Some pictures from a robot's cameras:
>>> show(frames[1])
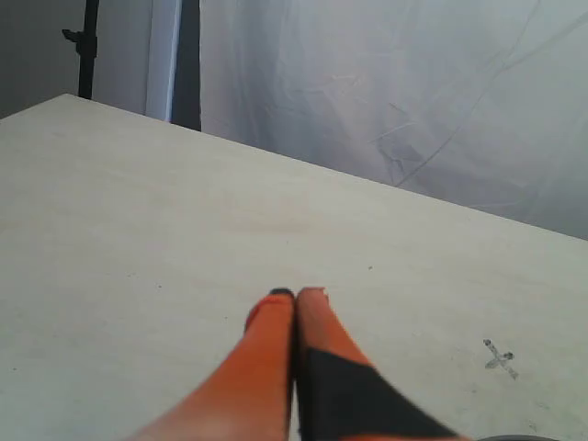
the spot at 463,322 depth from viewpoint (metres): 0.448
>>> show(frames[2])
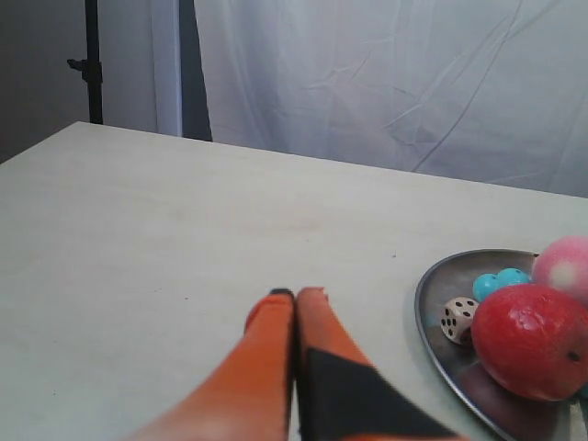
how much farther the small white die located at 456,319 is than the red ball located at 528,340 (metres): 0.064
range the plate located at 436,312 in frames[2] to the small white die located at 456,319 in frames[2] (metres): 0.034
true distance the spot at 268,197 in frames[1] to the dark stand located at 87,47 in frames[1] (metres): 0.472
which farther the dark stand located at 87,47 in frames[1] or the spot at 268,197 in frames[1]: dark stand located at 87,47 in frames[1]
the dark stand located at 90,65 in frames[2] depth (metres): 0.803
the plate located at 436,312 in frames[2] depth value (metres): 0.406
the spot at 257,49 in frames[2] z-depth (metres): 0.775
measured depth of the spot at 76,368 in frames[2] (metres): 0.326
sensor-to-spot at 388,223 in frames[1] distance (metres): 0.590
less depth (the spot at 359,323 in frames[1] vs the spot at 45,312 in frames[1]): spot at 45,312 in frames[1]
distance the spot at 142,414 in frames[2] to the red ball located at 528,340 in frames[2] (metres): 0.262
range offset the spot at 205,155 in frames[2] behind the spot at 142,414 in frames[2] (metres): 0.367
